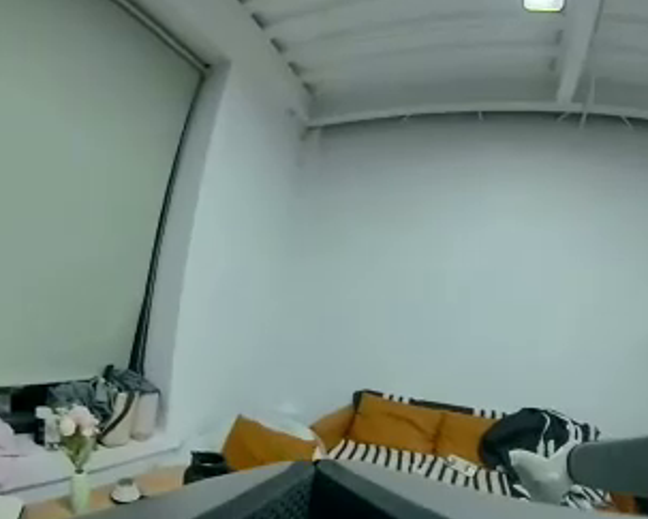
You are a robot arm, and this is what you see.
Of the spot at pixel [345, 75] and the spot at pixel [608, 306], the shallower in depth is the spot at pixel [608, 306].
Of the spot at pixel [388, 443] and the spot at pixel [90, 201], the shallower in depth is the spot at pixel [90, 201].
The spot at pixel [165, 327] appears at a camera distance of 1.5 m.
